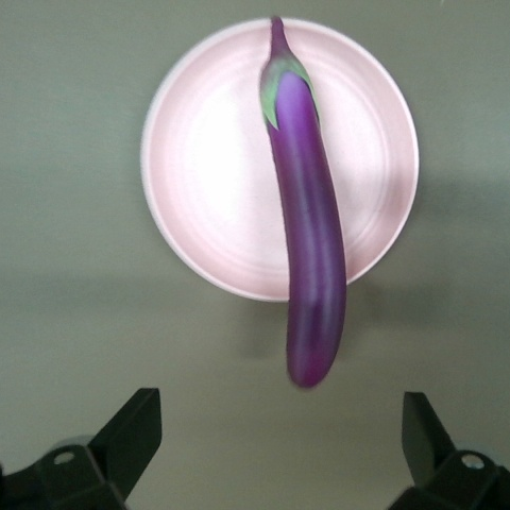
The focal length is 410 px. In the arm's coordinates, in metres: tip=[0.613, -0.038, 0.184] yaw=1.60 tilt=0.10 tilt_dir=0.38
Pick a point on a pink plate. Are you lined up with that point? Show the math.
Pink plate: at (209, 177)
Spot straight below the gripper: (287, 316)
Error right in the image ≈ -0.056 m
Error up in the image ≈ 0.097 m
Image right, in the arm's axes = (cos(yaw), sin(yaw)) = (cos(1.60), sin(1.60)) = (-0.029, 1.000)
Image up, in the arm's axes = (-sin(yaw), cos(yaw)) = (-1.000, -0.029)
Move = error right × image right + error up × image up = -0.056 × (-0.029, 1.000) + 0.097 × (-1.000, -0.029) = (-0.095, -0.059) m
Goal = tip + move = (0.613, -0.038) + (-0.095, -0.059) = (0.518, -0.097) m
Length of the move = √((-0.095)² + (-0.059)²) = 0.112 m
Lined up (within 0.02 m)? 0.112 ≥ 0.02, so no
